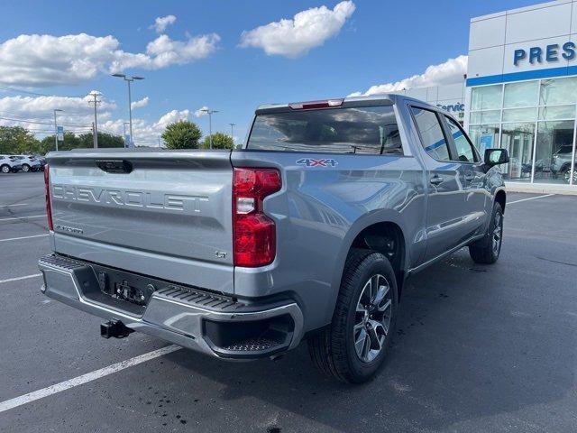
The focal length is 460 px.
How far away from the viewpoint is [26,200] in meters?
16.2

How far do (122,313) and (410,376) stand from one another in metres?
1.98

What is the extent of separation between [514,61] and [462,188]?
18.7 meters

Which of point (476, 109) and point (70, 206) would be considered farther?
point (476, 109)

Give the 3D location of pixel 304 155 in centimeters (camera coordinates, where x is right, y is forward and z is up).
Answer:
(9, 251, 33)

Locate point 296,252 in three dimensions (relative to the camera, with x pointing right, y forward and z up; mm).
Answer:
(40, 2381, -185)

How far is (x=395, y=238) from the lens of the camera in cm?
354

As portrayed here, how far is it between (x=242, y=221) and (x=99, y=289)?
1.38m

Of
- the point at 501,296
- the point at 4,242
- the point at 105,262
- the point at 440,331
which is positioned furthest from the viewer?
the point at 4,242

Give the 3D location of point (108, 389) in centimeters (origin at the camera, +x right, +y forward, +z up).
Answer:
(-120, 305, -115)

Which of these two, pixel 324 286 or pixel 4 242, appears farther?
pixel 4 242

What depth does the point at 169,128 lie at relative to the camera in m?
57.7

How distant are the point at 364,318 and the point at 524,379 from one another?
47.5 inches

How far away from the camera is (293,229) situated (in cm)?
235

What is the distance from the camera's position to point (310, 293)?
2.50 metres

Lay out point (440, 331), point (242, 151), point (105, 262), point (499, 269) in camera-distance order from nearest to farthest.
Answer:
point (242, 151) < point (105, 262) < point (440, 331) < point (499, 269)

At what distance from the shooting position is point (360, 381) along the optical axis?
301cm

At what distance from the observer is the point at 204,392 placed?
3014 millimetres

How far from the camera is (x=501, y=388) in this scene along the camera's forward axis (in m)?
3.04

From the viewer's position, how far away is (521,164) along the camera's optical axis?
20984 mm

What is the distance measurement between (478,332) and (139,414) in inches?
112

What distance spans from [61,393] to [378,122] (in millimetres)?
3096
